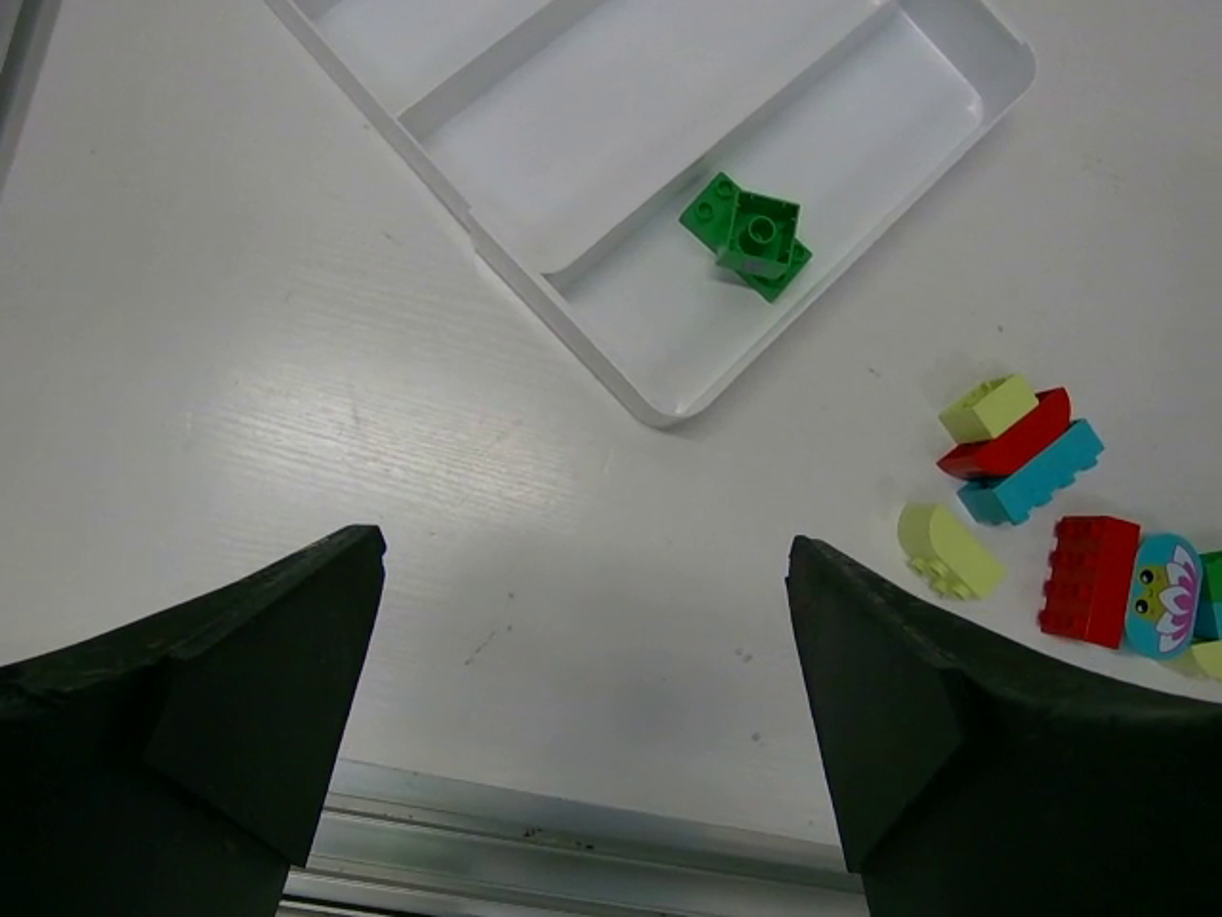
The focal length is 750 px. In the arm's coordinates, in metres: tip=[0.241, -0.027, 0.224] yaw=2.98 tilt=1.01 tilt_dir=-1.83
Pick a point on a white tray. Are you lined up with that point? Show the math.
White tray: pixel (566, 123)
Spot straight below the gripper: (532, 551)
Error right in the image ~ 0.012 m
Error up in the image ~ 0.214 m
Image right, in the arm's axes = (cos(yaw), sin(yaw)) = (cos(2.98), sin(2.98)) = (-0.987, 0.161)
Image up, in the arm's axes = (-sin(yaw), cos(yaw)) = (-0.161, -0.987)
Move = error right * image right + error up * image up = 0.012 * (-0.987, 0.161) + 0.214 * (-0.161, -0.987) = (-0.046, -0.209) m
Goal = tip + move = (0.241, -0.027) + (-0.046, -0.209) = (0.195, -0.236) m
Length of the move = sqrt((-0.046)**2 + (-0.209)**2) = 0.214 m
Lined up (within 0.02 m)? 0.214 >= 0.02, so no
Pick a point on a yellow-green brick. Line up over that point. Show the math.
Yellow-green brick: pixel (995, 405)
Spot straight below the gripper: (532, 551)
Error right in the image ~ 0.221 m
Error up in the image ~ 0.072 m
Image right, in the arm's axes = (cos(yaw), sin(yaw)) = (cos(2.98), sin(2.98)) = (-0.987, 0.161)
Image up, in the arm's axes = (-sin(yaw), cos(yaw)) = (-0.161, -0.987)
Move = error right * image right + error up * image up = 0.221 * (-0.987, 0.161) + 0.072 * (-0.161, -0.987) = (-0.230, -0.035) m
Goal = tip + move = (0.241, -0.027) + (-0.230, -0.035) = (0.011, -0.062) m
Length of the move = sqrt((-0.230)**2 + (-0.035)**2) = 0.233 m
Lined up already (within 0.02 m)? 0.233 >= 0.02, so no
